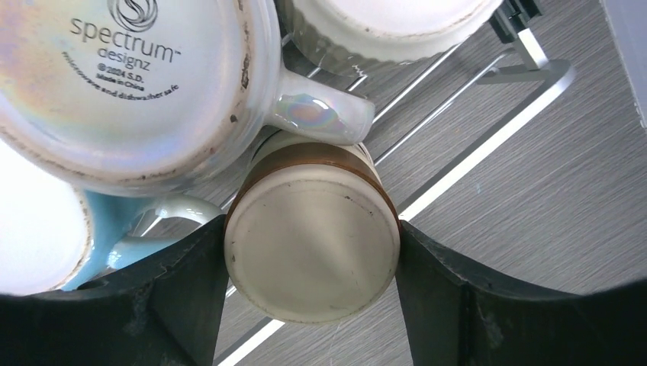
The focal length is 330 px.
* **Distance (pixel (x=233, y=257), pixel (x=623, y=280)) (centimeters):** 39
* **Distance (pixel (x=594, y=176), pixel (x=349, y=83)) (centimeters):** 23
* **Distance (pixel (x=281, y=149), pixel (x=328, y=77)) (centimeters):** 12
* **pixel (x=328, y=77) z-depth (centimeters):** 24
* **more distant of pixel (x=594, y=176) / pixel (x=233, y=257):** pixel (x=594, y=176)
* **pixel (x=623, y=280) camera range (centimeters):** 32
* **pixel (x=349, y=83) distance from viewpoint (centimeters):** 24
